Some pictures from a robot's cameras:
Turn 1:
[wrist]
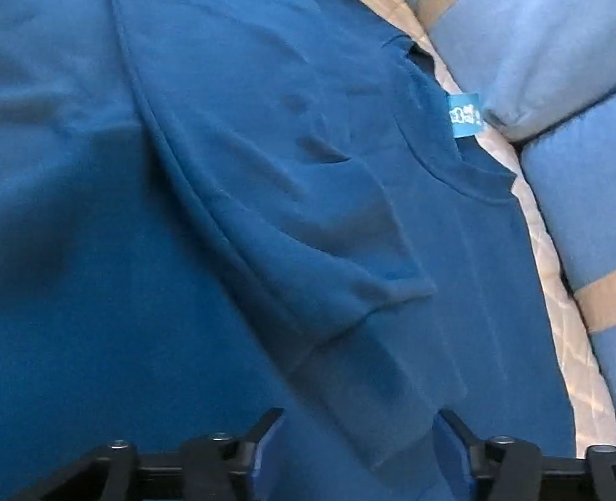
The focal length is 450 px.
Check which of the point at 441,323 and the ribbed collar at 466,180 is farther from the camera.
The ribbed collar at 466,180.
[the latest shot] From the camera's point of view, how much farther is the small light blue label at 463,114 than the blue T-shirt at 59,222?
20.8 centimeters.
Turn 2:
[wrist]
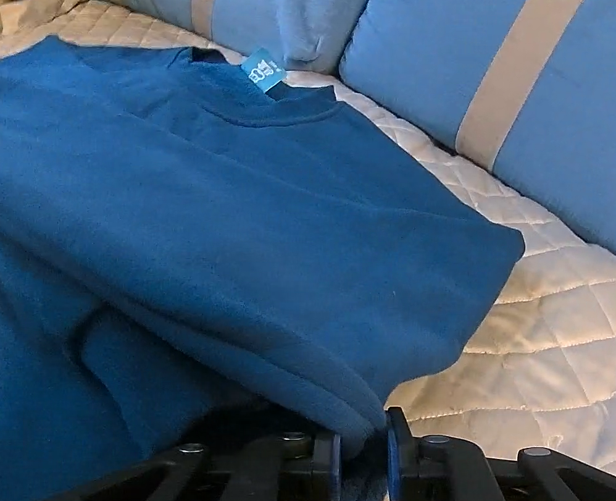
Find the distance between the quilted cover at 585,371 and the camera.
23.6 centimeters.
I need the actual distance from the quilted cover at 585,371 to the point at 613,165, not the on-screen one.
18.9 centimeters.
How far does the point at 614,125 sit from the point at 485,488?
35.9 centimeters.
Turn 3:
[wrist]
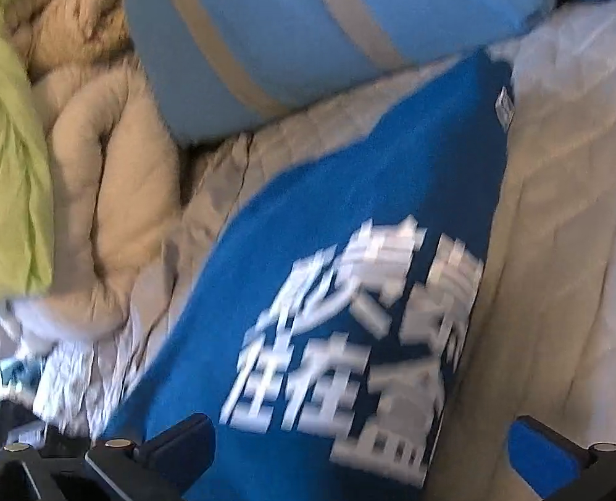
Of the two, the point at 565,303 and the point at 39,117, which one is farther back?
The point at 39,117.
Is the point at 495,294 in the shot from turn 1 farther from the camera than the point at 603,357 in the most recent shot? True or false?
True.
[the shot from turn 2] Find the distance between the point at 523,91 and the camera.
35.4 centimeters.
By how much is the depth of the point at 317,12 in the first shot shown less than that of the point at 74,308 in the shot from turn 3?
26.7 centimeters.
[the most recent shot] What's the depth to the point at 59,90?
64.4 centimeters.
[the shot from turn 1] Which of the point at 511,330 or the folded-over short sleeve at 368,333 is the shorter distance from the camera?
The folded-over short sleeve at 368,333.
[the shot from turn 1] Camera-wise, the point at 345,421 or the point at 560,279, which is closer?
The point at 345,421.
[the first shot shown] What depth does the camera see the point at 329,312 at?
19.9 centimeters.
